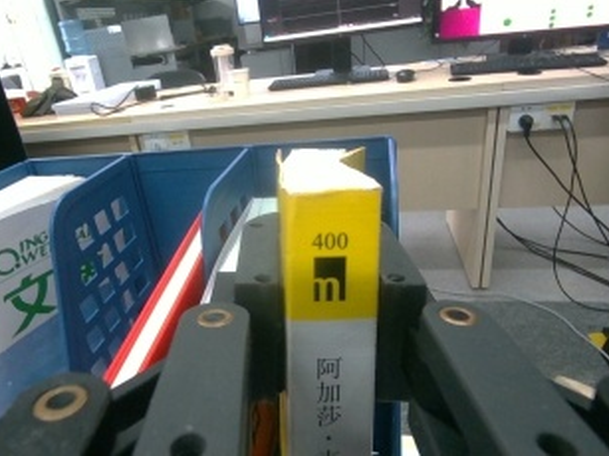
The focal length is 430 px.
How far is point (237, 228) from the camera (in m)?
0.232
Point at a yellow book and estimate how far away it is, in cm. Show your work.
Position in the image: (330, 405)
Edges: (286, 302), (375, 302)
Span in pixels = 375 - 286 = 89 px
Real span ≈ 1.6 cm
Depth = focal length * real span / span in pixels = 430 * 1.6 / 89 = 7.7 cm
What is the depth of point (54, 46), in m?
4.095
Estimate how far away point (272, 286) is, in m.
0.077
